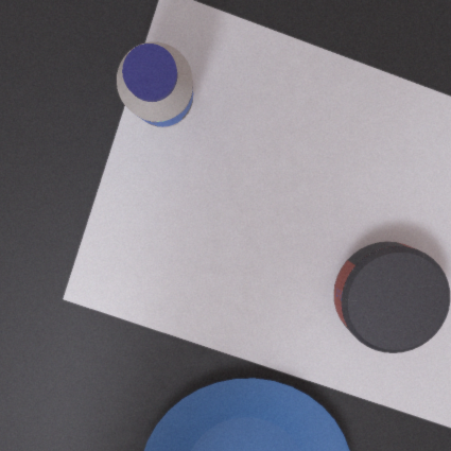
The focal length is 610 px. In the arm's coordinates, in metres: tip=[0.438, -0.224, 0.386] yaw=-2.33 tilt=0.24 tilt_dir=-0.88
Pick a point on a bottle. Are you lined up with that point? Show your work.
Bottle: at (156, 83)
Going straight down, the gripper lands at: (187, 211)
Gap right in the image ≈ -0.012 m
Gap up in the image ≈ 0.084 m
Image right, in the arm's axes = (cos(yaw), sin(yaw)) = (cos(-2.33), sin(-2.33)) = (-0.688, -0.725)
Image up, in the arm's axes = (-sin(yaw), cos(yaw)) = (0.725, -0.688)
Move = gap right * image right + gap up * image up = -0.012 * (-0.688, -0.725) + 0.084 * (0.725, -0.688) = (0.069, -0.049) m
New position = tip + move = (0.438, -0.224) + (0.069, -0.049) = (0.507, -0.273) m
Distance to move = sqrt(0.069^2 + (-0.049)^2) = 0.085 m
Lined up (within 0.02 m)? 0.085 >= 0.02, so no
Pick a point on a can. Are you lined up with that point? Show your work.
Can: at (392, 296)
Going straight down, the gripper lands at: (187, 211)
Gap right in the image ≈ 0.156 m
Gap up in the image ≈ -0.066 m
Image right, in the arm's axes = (cos(yaw), sin(yaw)) = (cos(-2.33), sin(-2.33)) = (-0.688, -0.725)
Image up, in the arm's axes = (-sin(yaw), cos(yaw)) = (0.725, -0.688)
Move = gap right * image right + gap up * image up = 0.156 * (-0.688, -0.725) + (-0.066) * (0.725, -0.688) = (-0.155, -0.068) m
New position = tip + move = (0.438, -0.224) + (-0.155, -0.068) = (0.283, -0.292) m
Distance to move = sqrt((-0.155)^2 + (-0.068)^2) = 0.169 m
Lined up (within 0.02 m)? 0.169 >= 0.02, so no
